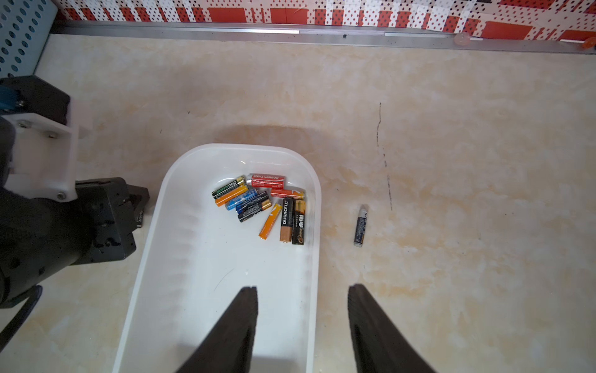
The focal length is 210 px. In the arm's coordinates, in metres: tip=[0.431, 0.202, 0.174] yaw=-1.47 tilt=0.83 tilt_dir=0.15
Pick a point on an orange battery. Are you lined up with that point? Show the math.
Orange battery: pixel (268, 227)
Where the gripper would land if lowered vertically: (308, 282)
Offset right in the image ≈ -0.048 m
Offset up in the image ≈ 0.058 m
Image right, in the arm's axes = (cos(yaw), sin(yaw)) = (cos(-1.47), sin(-1.47)) = (0.101, -0.995)
Image up, in the arm's axes = (-sin(yaw), cos(yaw)) = (0.995, 0.101)
Move = offset right · image right + offset up · image up = -0.048 · (0.101, -0.995) + 0.058 · (0.995, 0.101) = (0.053, 0.054) m
Target = tip + move = (0.431, 0.202) + (0.053, 0.054) = (0.484, 0.256) m
Distance to move = √(0.053² + 0.054²) = 0.076 m
Lined up (within 0.02 m)? 0.076 ≥ 0.02, so no
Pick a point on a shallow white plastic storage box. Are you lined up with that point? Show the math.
Shallow white plastic storage box: pixel (208, 255)
Where the gripper would land if lowered vertically: (308, 282)
Offset right in the image ≈ -0.122 m
Offset up in the image ≈ 0.027 m
Image right, in the arm's axes = (cos(yaw), sin(yaw)) = (cos(-1.47), sin(-1.47)) = (0.101, -0.995)
Image up, in the arm's axes = (-sin(yaw), cos(yaw)) = (0.995, 0.101)
Move = offset right · image right + offset up · image up = -0.122 · (0.101, -0.995) + 0.027 · (0.995, 0.101) = (0.015, 0.124) m
Target = tip + move = (0.431, 0.202) + (0.015, 0.124) = (0.446, 0.326) m
Distance to move = √(0.015² + 0.124²) = 0.125 m
Lined up (within 0.02 m)? 0.125 ≥ 0.02, so no
